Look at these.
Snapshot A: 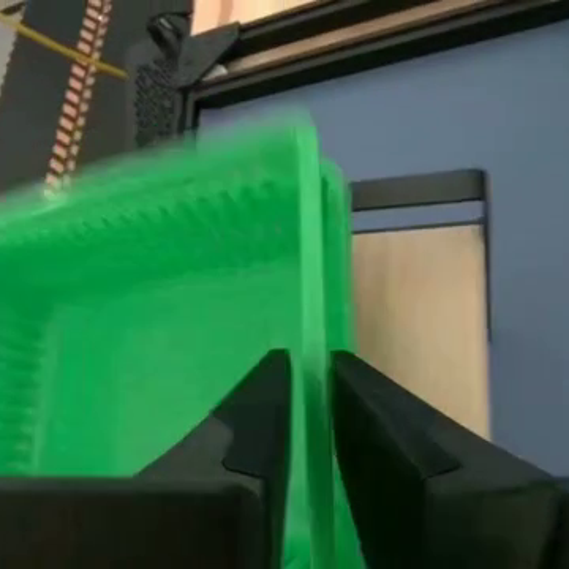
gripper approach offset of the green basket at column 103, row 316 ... 9.2 cm
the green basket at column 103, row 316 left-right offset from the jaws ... Left: 7.4 cm
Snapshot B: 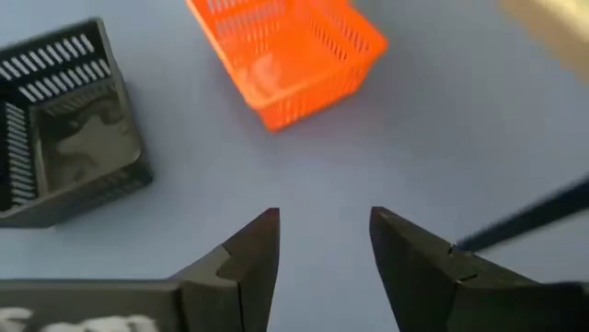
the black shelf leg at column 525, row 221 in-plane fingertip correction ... Right: 14.2 cm, down: 4.7 cm
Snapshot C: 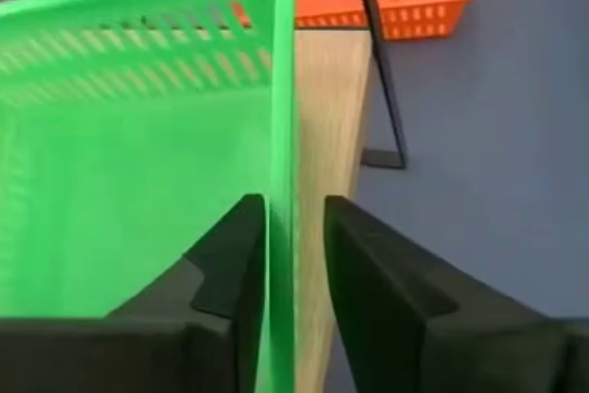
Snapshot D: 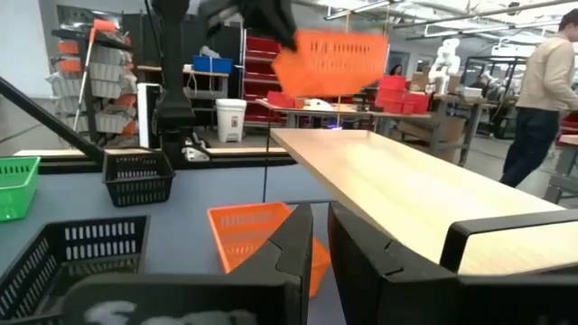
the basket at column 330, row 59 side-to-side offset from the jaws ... Right: 4.3 cm
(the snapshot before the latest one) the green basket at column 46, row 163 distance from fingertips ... 13.7 cm
